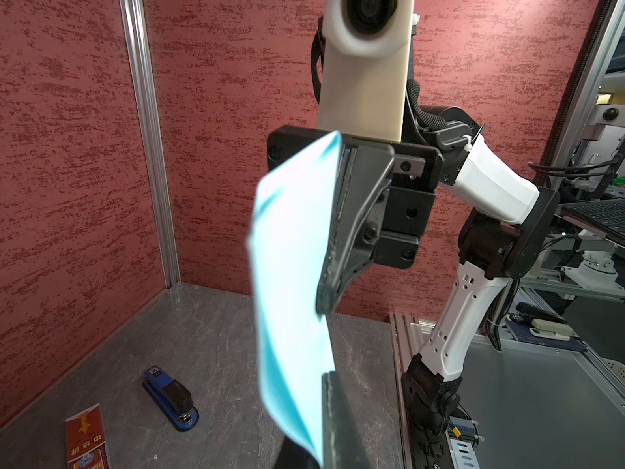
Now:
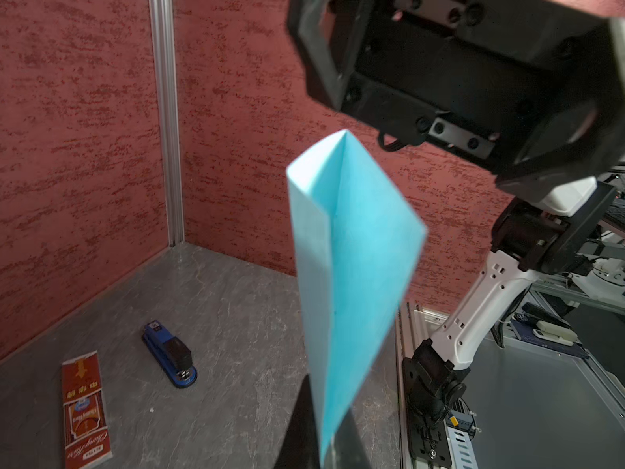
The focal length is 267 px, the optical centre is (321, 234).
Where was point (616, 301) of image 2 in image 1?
[610, 289]
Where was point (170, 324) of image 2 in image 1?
[170, 367]
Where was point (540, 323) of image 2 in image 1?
[535, 322]
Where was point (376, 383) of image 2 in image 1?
[376, 402]
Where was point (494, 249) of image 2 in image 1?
[462, 260]
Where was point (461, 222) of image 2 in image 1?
[443, 232]
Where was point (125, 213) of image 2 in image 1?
[120, 262]
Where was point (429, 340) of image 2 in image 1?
[418, 355]
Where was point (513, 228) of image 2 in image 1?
[475, 238]
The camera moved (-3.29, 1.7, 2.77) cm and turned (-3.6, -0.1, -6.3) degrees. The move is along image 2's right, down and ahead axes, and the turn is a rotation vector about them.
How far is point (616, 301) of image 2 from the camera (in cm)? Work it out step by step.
Match in image 1: (610, 289)
Lens distortion: small
Without the rotation = (610, 289) rotated by (3.6, 0.1, 6.3) degrees = (600, 303)
Disparity in x = 600 - 616 = -16 px
Pixels from centre = 600 - 321 = 279 px
Depth = (focal length * move right - pixels from centre * move ahead) / disparity = (267 * (-3.29) - 279 * 2.77) / (-16) = (-878.43 - 772.83) / (-16) = -1651.26 / (-16) = 103.2 cm
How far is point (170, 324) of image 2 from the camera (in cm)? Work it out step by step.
Match in image 1: (170, 367)
Lens distortion: small, but non-square pixels can throw off triangulation
Depth: about 59.8 cm
